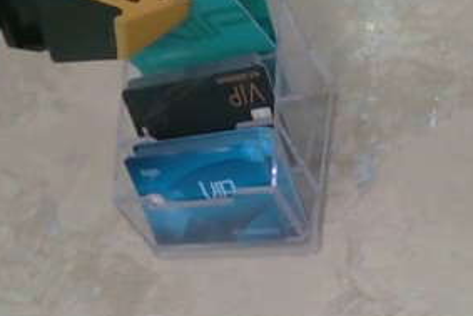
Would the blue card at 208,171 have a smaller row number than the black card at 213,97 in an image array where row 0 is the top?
no
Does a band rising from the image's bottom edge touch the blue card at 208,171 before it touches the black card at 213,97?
yes
